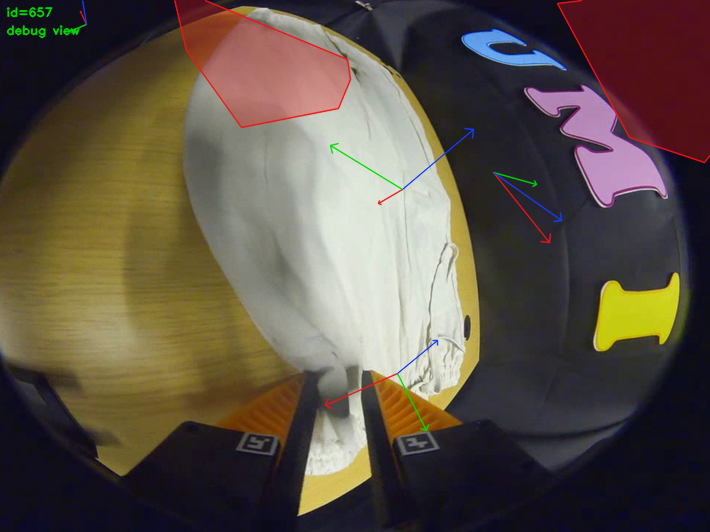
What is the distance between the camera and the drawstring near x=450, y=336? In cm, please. 31.1 centimeters
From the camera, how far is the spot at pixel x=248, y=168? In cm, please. 12.0 centimeters
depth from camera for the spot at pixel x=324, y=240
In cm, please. 15.6 centimeters
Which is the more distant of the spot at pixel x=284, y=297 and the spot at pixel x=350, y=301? the spot at pixel x=350, y=301
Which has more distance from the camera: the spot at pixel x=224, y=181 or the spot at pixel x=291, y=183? the spot at pixel x=291, y=183
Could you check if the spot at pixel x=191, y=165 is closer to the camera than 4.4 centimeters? no
